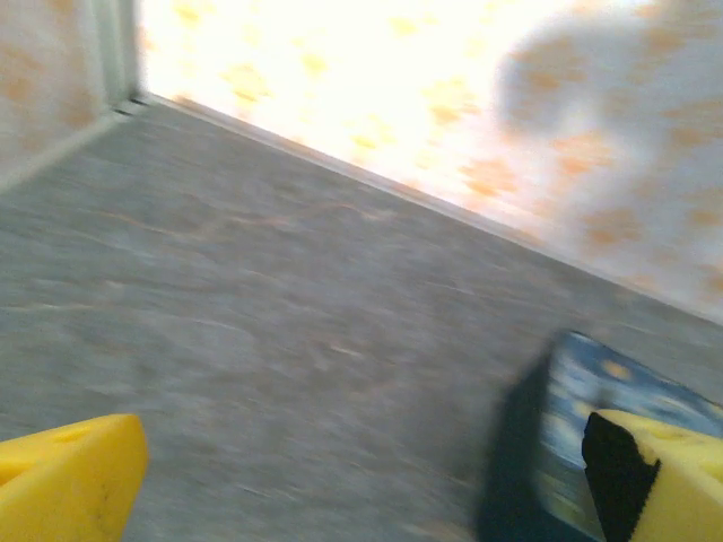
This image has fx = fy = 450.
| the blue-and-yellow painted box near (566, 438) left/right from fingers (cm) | right 10.6 |
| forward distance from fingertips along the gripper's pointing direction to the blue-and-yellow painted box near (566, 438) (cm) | 10.1 |
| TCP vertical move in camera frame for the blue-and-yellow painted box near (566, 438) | down |
